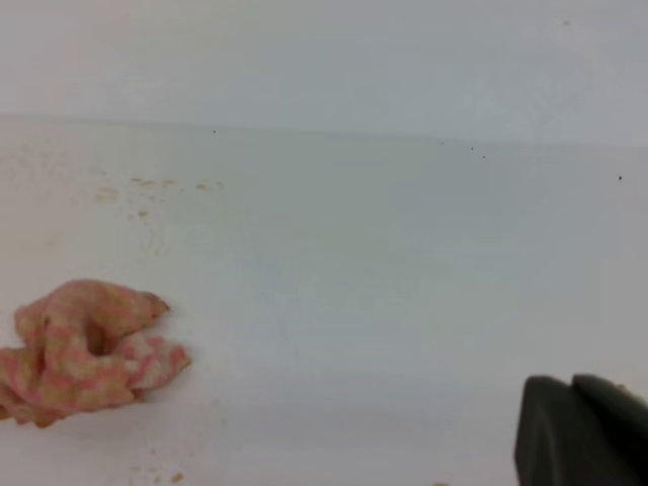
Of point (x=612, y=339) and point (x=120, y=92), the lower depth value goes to point (x=612, y=339).
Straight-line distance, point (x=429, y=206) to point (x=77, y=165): 29.7 cm.
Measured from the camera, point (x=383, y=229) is 47.1 cm away.
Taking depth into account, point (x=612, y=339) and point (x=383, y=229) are 17.3 cm apart.
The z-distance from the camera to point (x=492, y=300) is 41.1 cm.
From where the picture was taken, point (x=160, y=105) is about 58.9 cm away.
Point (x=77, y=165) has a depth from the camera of 52.4 cm.
